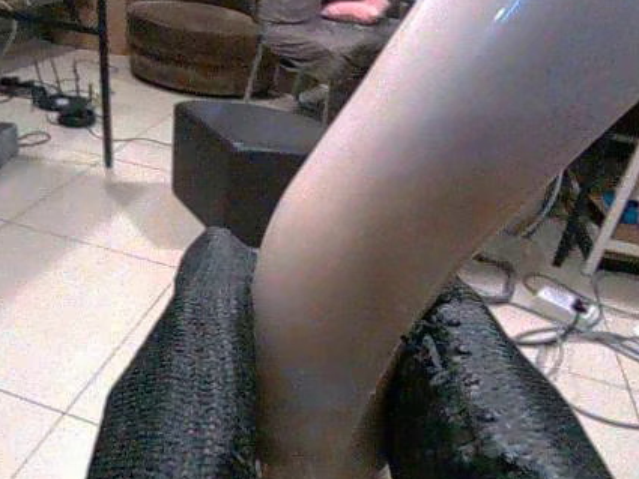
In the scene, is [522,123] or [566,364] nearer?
[522,123]

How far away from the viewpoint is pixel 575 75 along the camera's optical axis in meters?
0.063

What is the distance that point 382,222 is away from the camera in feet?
0.213

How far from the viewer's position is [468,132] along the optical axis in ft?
0.206

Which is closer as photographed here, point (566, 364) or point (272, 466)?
point (272, 466)

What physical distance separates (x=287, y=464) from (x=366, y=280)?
0.028 meters

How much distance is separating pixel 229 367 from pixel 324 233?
18 millimetres

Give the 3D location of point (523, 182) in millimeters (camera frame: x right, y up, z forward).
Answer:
(21, 6, 66)

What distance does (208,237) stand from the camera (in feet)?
0.333

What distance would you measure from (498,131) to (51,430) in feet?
3.576

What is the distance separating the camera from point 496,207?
0.067 m

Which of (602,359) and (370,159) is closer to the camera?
(370,159)

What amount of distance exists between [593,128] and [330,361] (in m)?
0.038

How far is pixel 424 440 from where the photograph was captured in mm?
65

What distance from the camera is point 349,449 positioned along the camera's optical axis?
7.7cm

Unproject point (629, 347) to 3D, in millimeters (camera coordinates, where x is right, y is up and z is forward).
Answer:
(686, -241, 1443)

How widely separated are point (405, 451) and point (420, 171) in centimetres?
3.1

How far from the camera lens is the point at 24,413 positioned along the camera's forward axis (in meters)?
1.009

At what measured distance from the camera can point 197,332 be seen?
2.56 inches

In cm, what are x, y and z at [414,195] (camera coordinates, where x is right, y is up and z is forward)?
(1.0, 0.4, 6.4)
